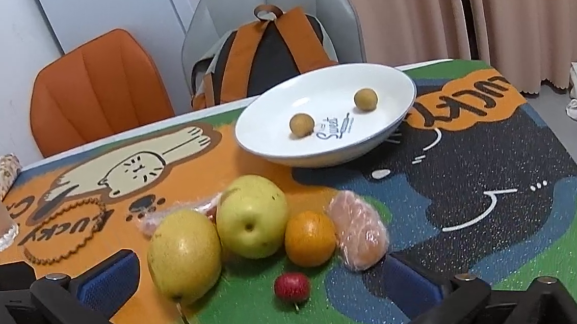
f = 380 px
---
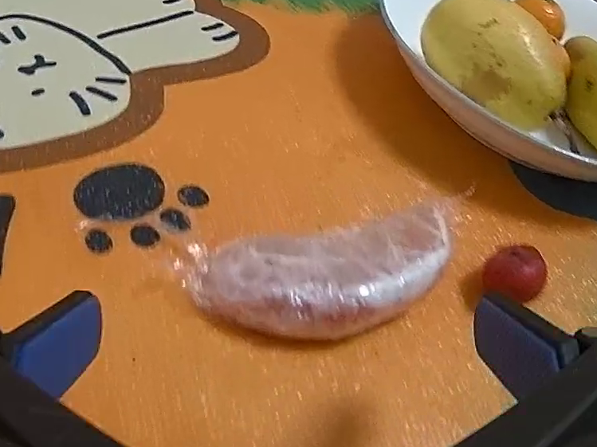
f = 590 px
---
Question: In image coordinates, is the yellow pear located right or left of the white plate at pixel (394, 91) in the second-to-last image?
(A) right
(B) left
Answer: B

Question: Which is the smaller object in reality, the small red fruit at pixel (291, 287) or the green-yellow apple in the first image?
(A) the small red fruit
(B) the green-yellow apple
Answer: A

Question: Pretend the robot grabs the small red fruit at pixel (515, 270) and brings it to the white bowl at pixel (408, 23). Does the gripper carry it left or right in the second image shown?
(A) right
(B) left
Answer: B

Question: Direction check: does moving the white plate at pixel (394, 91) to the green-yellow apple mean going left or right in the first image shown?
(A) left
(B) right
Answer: A

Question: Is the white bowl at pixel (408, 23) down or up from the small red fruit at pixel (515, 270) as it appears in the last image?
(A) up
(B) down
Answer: A

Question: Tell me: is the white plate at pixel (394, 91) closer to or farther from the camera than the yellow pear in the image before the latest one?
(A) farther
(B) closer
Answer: A

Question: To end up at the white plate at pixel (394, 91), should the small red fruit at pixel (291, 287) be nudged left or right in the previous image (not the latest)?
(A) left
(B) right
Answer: B

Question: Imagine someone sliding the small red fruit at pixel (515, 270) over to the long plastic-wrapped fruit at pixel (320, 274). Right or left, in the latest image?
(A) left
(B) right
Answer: A

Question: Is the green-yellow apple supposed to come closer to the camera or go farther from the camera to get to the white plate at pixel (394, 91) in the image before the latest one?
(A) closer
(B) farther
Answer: B

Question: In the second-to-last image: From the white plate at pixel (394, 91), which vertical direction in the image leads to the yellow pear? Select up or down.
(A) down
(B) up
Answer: A

